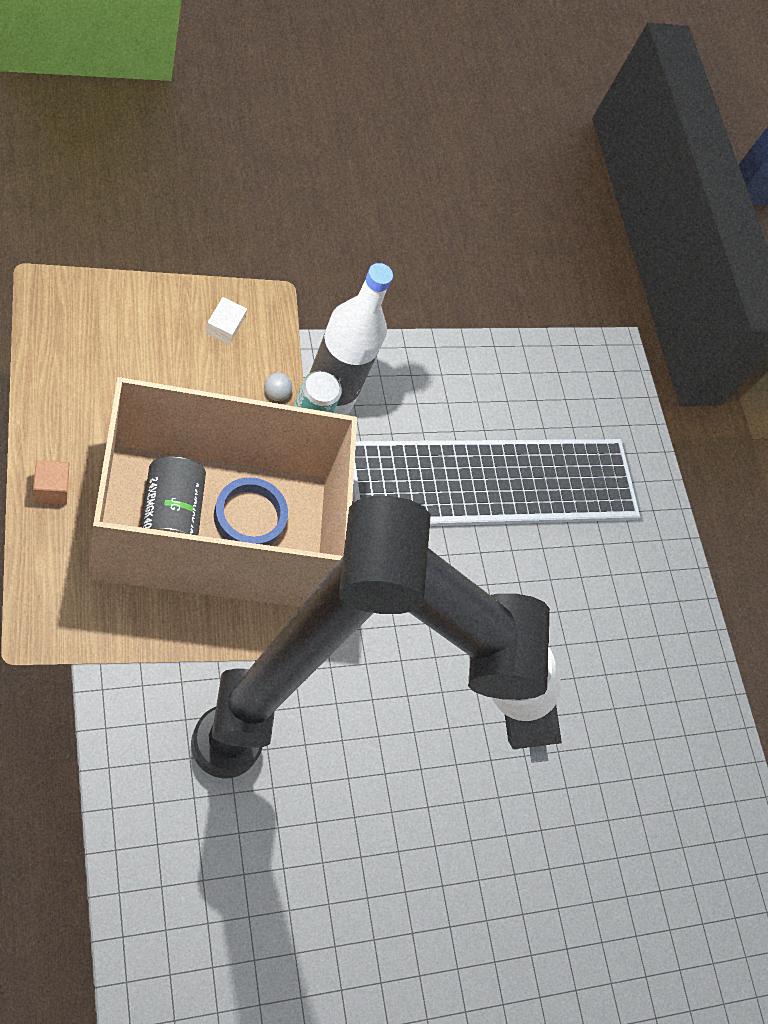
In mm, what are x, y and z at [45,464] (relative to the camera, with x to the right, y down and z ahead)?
(-431, -61, 1492)

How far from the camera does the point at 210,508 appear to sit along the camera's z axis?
1567 mm

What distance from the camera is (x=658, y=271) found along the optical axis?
285.0 centimetres

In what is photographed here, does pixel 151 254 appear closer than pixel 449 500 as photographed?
No

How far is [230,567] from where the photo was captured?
143.3cm

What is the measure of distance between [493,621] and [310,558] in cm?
49.8

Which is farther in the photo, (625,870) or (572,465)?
(572,465)

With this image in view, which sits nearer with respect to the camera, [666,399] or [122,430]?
[122,430]

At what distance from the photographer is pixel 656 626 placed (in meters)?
1.673

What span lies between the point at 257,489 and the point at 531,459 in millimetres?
412

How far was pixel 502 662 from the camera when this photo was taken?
0.939 m

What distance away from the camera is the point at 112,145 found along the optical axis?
269.3cm

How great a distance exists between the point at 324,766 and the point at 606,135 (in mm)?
2156

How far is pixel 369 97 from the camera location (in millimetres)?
2958

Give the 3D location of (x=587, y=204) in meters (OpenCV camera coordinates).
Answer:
(0.521, -0.787, 2.997)

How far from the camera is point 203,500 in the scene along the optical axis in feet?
5.150

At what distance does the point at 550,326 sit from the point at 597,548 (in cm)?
120.9
